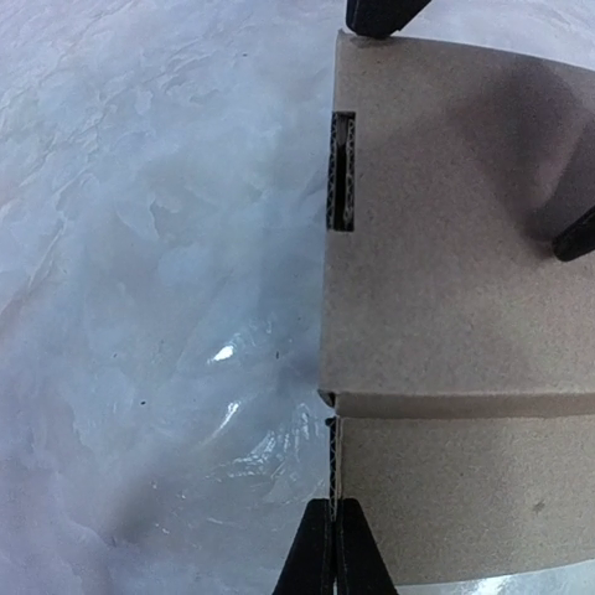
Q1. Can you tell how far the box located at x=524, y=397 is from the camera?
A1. 73 millimetres, roughly.

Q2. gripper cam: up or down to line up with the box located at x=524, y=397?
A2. In the picture, up.

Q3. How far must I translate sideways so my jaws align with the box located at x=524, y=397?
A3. About 35 millimetres right, I think.

